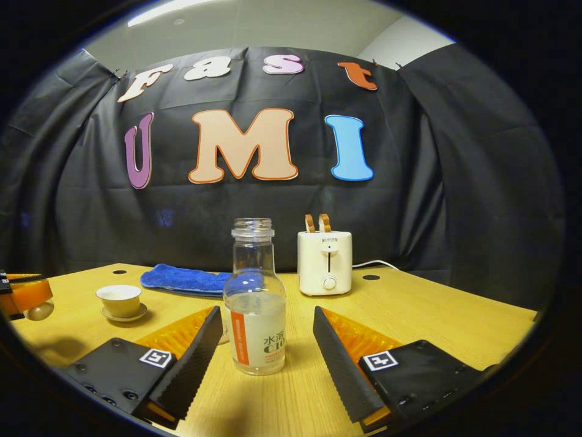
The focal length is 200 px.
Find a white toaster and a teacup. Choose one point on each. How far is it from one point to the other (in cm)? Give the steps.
White toaster: at (324, 247), depth ≈ 42.4 cm
Teacup: at (117, 304), depth ≈ 22.3 cm
Offset across the image ≈ 38.4 cm
Depth offset = 42.4 - 22.3 = 20.1 cm
Total distance = √(offset across the image² + depth offset²) = √(38.4² + 20.1²) = 43.3 cm
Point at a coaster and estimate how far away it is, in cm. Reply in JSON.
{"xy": [141, 308], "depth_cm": 27.9}
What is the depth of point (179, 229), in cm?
64.5
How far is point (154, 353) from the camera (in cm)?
6.4
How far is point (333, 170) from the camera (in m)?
0.637
